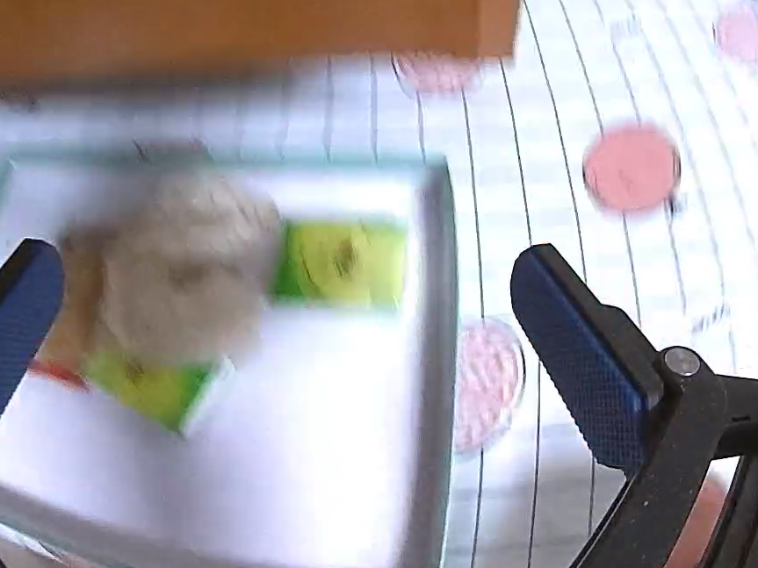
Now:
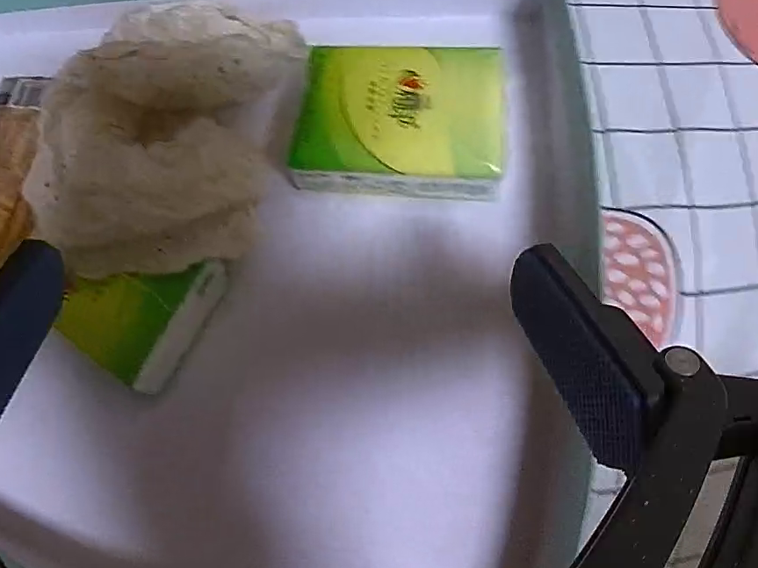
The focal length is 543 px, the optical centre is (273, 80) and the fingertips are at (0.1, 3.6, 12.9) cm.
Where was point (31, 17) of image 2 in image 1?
[69, 169]
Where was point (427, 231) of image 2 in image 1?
[358, 337]
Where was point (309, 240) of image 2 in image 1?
[285, 343]
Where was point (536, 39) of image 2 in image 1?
[435, 210]
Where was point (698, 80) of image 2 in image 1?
[558, 223]
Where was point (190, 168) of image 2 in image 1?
[209, 297]
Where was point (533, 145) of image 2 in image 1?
[425, 283]
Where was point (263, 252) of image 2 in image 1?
[256, 352]
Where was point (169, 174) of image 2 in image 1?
[194, 300]
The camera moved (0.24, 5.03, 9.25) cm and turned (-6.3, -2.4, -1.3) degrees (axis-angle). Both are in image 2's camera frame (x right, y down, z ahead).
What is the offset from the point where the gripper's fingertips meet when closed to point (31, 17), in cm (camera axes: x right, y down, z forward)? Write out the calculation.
In image 1: (69, 169)
Lens distortion: too large to triangulate
Depth ~ 26.3 cm
Right of the camera ~ -12.7 cm
Down from the camera ~ -3.3 cm
Offset = (right, down, depth) - fingertips = (-12.7, -3.3, 26.3) - (0.1, 3.6, 12.9) = (-12.8, -6.9, 13.4) cm
Is that point where the fingertips would close? no
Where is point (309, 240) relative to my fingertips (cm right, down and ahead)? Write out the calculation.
In image 1: (285, 343)
Lens distortion: too large to triangulate
Depth ~ 16.5 cm
Right of the camera = (x - centre x) * depth / focal length = (309 - 273) * 16.5 / 543 = 1.1 cm
Down from the camera = (y - centre y) * depth / focal length = (240 - 80) * 16.5 / 543 = 4.9 cm
Offset = (right, down, depth) - fingertips = (1.1, 4.9, 16.5) - (0.1, 3.6, 12.9) = (1.0, 1.3, 3.6) cm
Is that point where the fingertips would close? no
